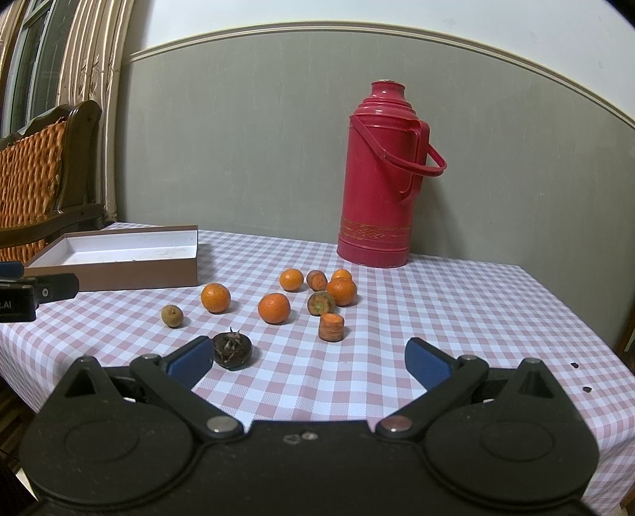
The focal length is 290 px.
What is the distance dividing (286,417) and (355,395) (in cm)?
6.6

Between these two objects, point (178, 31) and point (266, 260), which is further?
point (178, 31)

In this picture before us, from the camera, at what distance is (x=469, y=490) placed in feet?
0.110

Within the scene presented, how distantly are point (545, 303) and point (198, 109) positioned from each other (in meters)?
0.931

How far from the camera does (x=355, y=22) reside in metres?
0.528

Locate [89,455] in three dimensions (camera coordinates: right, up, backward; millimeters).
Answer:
(-42, -36, -36)

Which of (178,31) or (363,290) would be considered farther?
(178,31)

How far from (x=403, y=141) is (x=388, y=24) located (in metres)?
0.364

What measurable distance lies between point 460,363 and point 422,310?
337 mm

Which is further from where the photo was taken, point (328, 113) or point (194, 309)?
point (328, 113)

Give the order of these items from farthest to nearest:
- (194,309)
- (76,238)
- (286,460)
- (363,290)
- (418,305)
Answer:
(76,238) > (363,290) > (418,305) > (194,309) > (286,460)

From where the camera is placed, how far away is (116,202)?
810 millimetres

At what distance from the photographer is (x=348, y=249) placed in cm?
58.4

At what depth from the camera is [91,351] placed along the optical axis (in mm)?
251

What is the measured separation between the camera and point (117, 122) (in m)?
0.719

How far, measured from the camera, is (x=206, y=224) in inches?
30.48

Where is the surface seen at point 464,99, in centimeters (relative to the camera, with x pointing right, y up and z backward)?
(36.4, 40.2, -54.7)

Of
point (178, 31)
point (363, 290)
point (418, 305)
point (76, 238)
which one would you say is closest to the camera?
point (418, 305)

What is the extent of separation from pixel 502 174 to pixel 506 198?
6.1 cm

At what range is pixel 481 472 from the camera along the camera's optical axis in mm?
37

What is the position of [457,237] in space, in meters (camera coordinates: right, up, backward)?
(0.361, 0.078, -0.660)

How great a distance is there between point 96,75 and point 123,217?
51.2cm

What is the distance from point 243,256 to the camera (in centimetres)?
57.4
